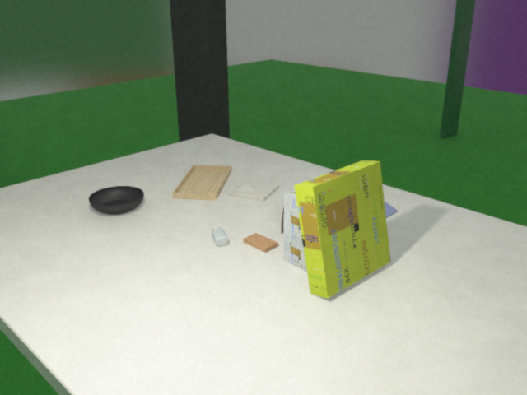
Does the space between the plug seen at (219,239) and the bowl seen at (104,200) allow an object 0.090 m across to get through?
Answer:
Yes.
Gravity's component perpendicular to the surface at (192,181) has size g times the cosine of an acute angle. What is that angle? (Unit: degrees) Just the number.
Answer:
1
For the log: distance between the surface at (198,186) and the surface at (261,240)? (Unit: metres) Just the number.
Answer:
0.313
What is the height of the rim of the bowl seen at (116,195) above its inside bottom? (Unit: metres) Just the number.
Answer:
0.025
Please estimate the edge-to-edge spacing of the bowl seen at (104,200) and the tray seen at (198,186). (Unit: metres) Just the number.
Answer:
0.065
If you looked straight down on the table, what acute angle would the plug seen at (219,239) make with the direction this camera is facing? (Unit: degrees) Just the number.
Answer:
16
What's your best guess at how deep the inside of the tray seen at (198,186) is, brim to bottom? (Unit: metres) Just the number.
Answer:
0.011
